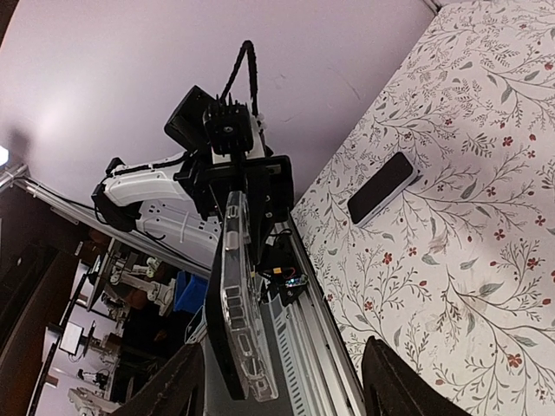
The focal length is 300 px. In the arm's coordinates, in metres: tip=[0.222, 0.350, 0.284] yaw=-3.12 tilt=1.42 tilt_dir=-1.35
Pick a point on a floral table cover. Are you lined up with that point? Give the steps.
Floral table cover: at (447, 276)
Spot straight below the gripper: (502, 385)
Gap right in the picture: about -0.014 m
Gap up in the picture: about 0.153 m
Picture right, in the arm's axes = (cos(yaw), sin(yaw)) = (cos(-3.12), sin(-3.12)) = (-1.000, -0.022)
Picture up, in the arm's axes = (-sin(yaw), cos(yaw)) = (0.022, -1.000)
Move = gap right * picture right + gap up * picture up = -0.014 * (-1.000, -0.022) + 0.153 * (0.022, -1.000) = (0.017, -0.153) m
New position = tip + move = (0.222, 0.350) + (0.017, -0.153) = (0.239, 0.197) m
Distance to move = sqrt(0.017^2 + (-0.153)^2) = 0.154 m
Lined up (within 0.02 m)? 0.154 >= 0.02, so no
